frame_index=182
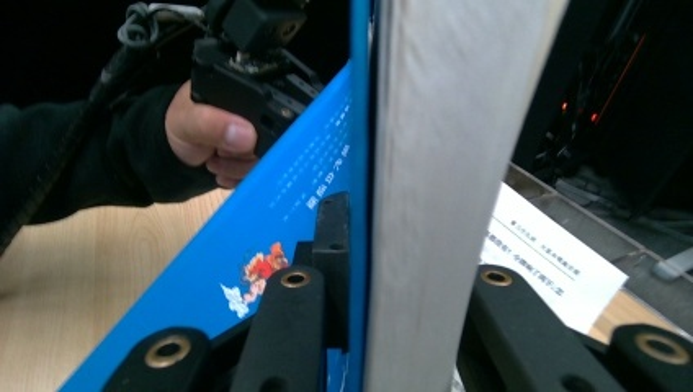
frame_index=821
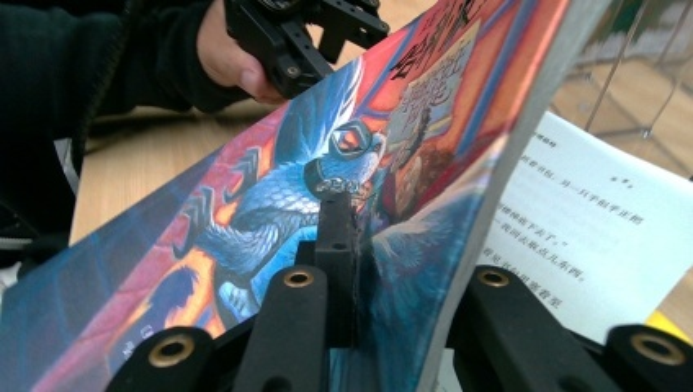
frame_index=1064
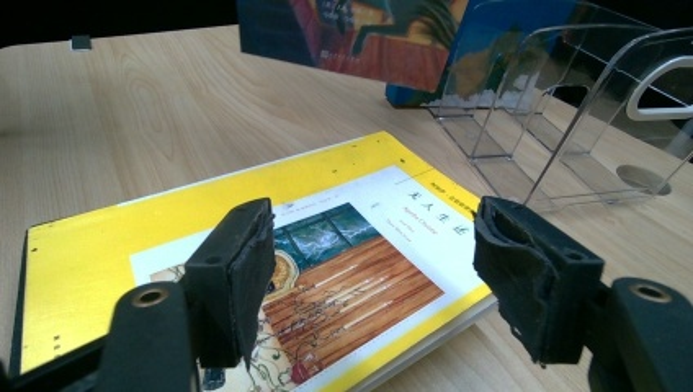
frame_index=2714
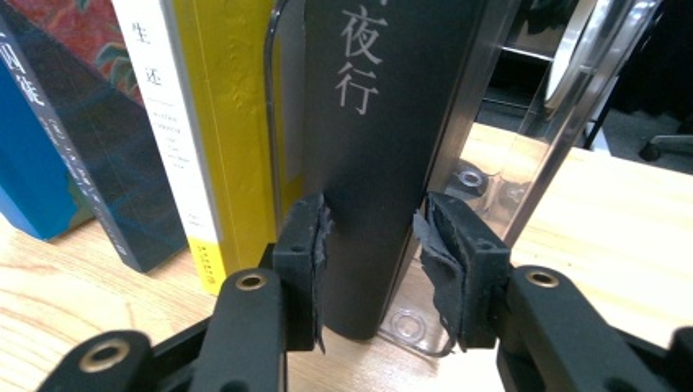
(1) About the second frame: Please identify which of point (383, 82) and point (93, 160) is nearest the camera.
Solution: point (383, 82)
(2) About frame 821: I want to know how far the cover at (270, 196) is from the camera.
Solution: It's about 5.0 inches away.
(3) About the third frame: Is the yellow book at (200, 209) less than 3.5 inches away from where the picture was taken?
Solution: no
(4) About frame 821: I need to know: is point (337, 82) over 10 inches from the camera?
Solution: no
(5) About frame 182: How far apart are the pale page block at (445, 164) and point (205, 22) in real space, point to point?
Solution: 8.5 inches or so.
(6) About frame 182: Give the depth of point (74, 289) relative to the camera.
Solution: Roughly 13.3 inches from the viewpoint.
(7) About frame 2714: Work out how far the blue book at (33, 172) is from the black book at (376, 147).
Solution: 6.3 inches
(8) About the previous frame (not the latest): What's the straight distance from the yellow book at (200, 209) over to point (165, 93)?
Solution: It's about 10.2 inches.
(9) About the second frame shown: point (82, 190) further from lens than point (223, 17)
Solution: yes
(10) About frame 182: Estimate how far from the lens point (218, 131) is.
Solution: It's roughly 8.2 inches from the lens.
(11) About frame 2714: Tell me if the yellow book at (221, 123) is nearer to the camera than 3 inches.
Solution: no
